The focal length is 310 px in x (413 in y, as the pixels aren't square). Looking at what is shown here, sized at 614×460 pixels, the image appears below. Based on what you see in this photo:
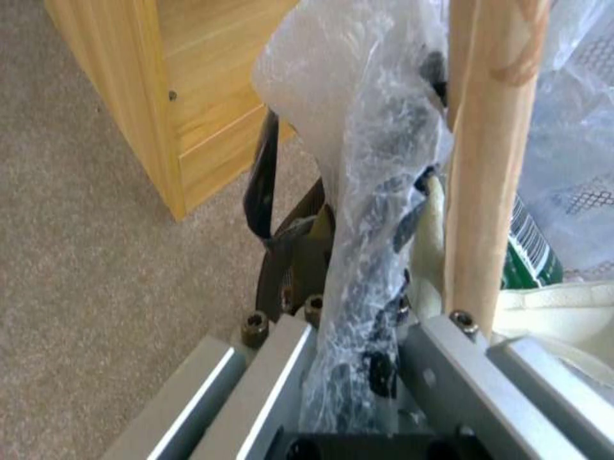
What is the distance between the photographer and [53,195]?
0.385 meters

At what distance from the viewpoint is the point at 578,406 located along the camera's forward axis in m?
0.066

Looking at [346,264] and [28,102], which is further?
[28,102]

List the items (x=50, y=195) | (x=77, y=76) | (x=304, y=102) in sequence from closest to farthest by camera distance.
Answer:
(x=304, y=102)
(x=50, y=195)
(x=77, y=76)

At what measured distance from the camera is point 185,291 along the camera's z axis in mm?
373

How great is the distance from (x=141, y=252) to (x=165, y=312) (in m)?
0.068

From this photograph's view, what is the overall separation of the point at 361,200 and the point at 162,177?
0.341m

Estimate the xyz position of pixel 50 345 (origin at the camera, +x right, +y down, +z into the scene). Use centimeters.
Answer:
(-26.3, 8.9, 31.9)

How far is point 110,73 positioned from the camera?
370mm

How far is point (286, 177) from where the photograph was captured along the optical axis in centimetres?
47.5

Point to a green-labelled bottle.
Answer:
(531, 250)

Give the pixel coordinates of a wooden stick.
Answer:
(487, 160)

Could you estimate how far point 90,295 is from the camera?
0.347 metres

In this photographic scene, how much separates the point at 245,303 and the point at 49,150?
303mm

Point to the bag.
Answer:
(377,192)

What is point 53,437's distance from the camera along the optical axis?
11.42 inches

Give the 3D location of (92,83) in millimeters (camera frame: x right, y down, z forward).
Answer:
(-319, -168, 464)

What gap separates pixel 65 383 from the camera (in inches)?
12.16

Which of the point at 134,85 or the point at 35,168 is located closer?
the point at 134,85

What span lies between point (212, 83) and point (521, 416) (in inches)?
15.92
